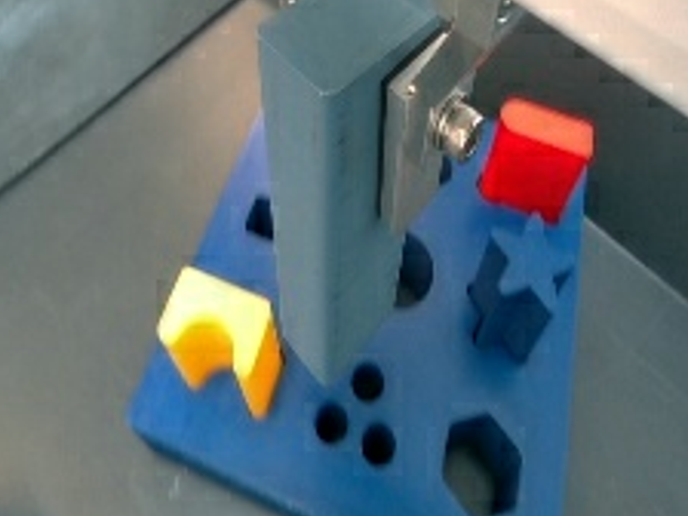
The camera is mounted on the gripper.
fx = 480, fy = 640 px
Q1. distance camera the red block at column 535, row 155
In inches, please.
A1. Its depth is about 11.0 inches.

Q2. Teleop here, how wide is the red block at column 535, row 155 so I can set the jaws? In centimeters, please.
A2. About 5.1 centimeters.

